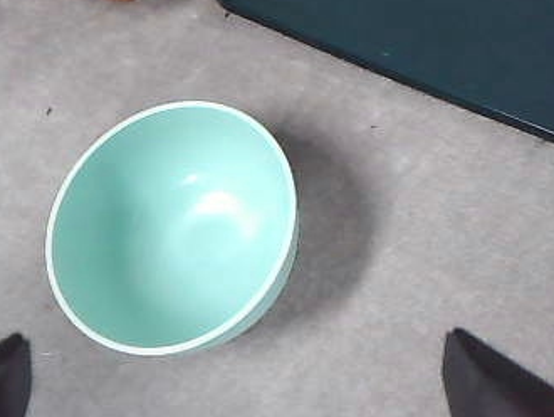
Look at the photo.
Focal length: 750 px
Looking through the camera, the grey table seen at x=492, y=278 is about 34.2 cm away.
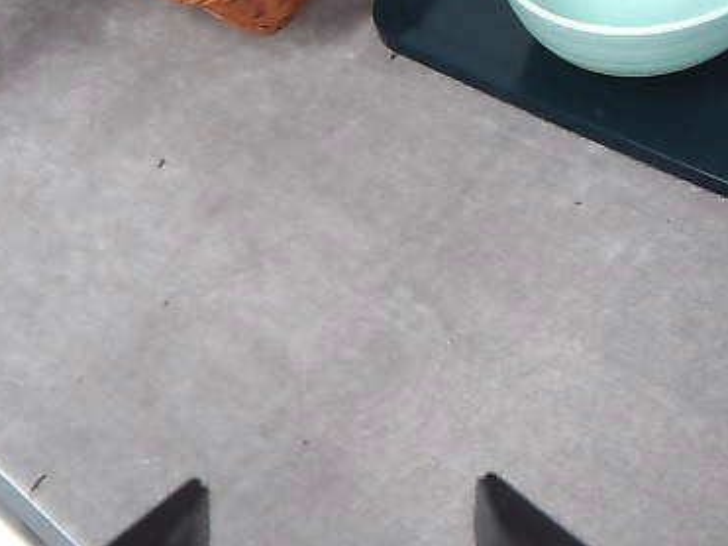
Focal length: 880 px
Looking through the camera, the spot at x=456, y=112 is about 39.5 cm away.
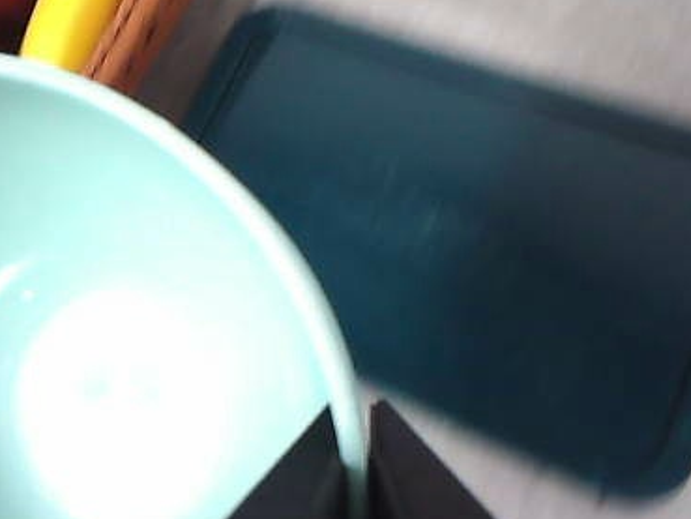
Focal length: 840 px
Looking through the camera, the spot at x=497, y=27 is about 39.9 cm away.
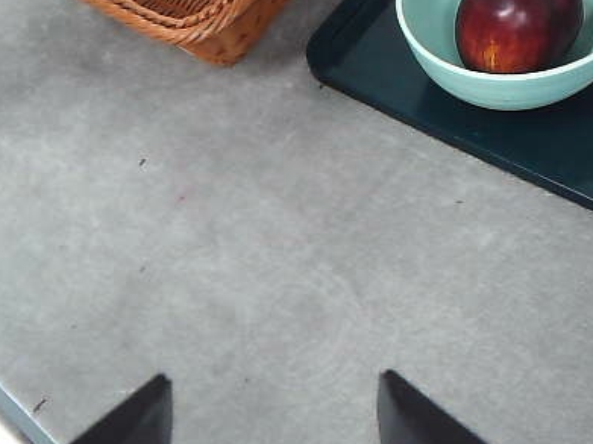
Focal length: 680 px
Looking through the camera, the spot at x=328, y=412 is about 32.6 cm away.
